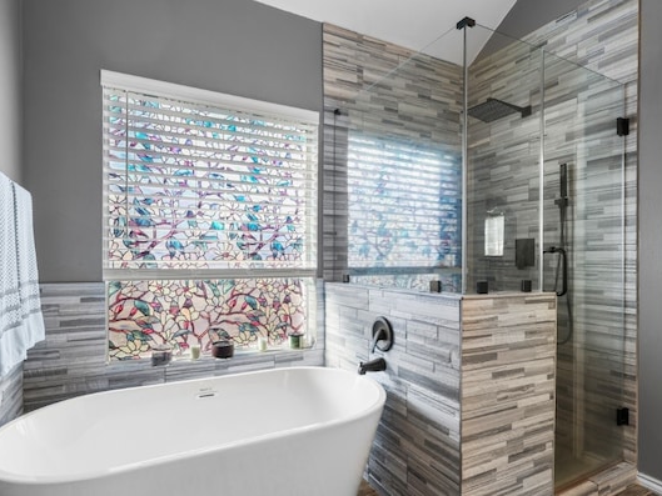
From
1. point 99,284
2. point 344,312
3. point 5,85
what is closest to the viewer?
point 5,85

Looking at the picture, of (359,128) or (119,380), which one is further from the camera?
(359,128)

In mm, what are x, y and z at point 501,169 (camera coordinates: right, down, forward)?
(808, -375, 1964)

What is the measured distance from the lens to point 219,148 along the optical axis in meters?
2.42

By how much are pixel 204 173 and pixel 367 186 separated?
0.99m

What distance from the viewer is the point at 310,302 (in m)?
2.74

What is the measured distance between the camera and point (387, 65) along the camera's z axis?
2960 millimetres

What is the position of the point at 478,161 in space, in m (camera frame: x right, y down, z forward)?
(0.68, -0.40, 1.91)

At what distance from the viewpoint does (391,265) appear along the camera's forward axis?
2.29 m

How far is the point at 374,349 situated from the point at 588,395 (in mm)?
1153

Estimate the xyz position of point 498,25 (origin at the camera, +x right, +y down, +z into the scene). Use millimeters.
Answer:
(1218, -1623, 3005)

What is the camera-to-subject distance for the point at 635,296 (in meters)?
2.31

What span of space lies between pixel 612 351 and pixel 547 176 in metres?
1.09

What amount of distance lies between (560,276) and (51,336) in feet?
8.47

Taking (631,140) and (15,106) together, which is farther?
(631,140)

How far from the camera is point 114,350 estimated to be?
222 cm

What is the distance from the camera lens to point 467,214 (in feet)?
6.15

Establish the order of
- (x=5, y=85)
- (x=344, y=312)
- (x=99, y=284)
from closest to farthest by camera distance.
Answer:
(x=5, y=85) → (x=99, y=284) → (x=344, y=312)

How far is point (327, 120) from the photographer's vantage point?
2770 millimetres

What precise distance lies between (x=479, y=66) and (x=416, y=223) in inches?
31.5

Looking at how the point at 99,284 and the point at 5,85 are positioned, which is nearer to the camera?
the point at 5,85

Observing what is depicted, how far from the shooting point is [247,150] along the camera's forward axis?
8.22ft

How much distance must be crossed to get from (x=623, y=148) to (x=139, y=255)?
278cm
